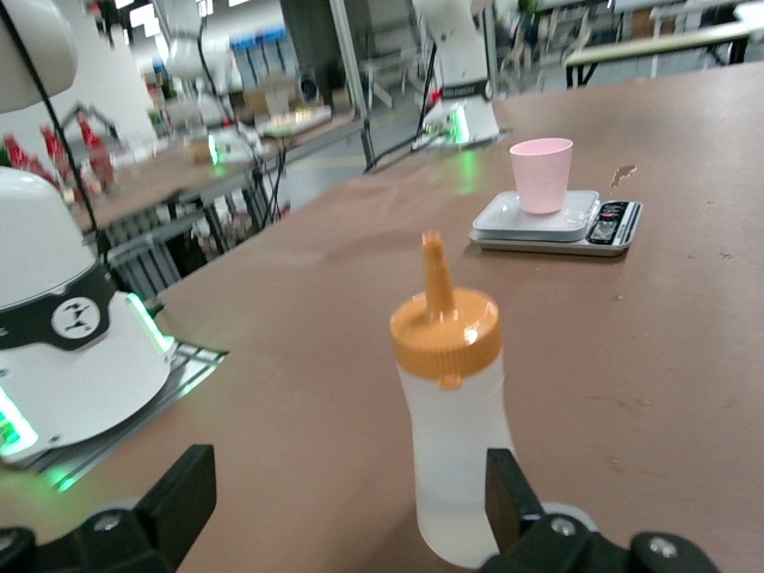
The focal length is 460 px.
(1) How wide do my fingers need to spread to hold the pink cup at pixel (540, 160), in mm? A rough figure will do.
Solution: 67 millimetres.
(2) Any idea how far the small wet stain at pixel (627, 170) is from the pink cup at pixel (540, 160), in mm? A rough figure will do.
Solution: 342 millimetres.
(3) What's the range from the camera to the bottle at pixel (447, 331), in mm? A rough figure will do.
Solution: 210 millimetres.
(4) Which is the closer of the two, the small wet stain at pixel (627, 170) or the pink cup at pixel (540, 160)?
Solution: The pink cup.
